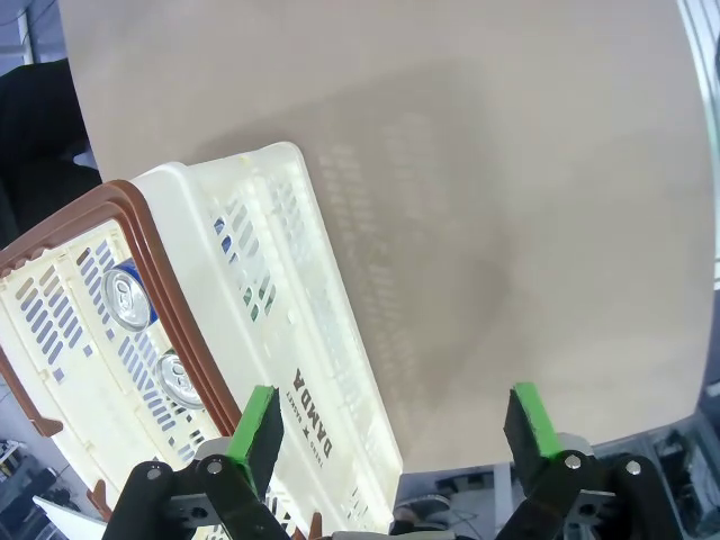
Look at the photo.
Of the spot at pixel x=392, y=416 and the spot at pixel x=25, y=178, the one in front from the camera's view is the spot at pixel x=392, y=416.
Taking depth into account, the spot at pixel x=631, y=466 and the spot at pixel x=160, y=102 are 42.5 centimetres apart.
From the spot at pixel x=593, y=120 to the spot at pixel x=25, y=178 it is 82.0 centimetres.
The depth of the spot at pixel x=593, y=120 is 26.9 centimetres.
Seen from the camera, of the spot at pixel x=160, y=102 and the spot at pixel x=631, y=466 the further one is the spot at pixel x=160, y=102.
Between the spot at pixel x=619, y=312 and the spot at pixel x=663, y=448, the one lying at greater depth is the spot at pixel x=663, y=448.
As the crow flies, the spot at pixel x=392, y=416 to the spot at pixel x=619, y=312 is 25.5 centimetres.
